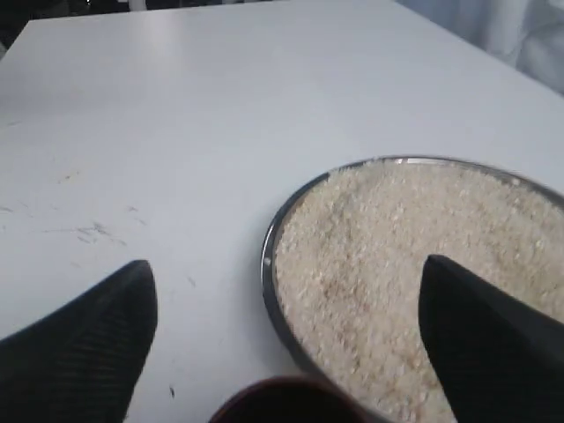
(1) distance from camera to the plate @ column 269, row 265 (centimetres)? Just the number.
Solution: 26.7
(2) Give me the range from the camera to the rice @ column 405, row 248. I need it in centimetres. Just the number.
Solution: 27.9
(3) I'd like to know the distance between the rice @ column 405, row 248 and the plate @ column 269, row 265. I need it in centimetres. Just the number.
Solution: 8.9
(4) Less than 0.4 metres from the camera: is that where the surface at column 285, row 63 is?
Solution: No
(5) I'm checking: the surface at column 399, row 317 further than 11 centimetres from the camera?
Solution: Yes
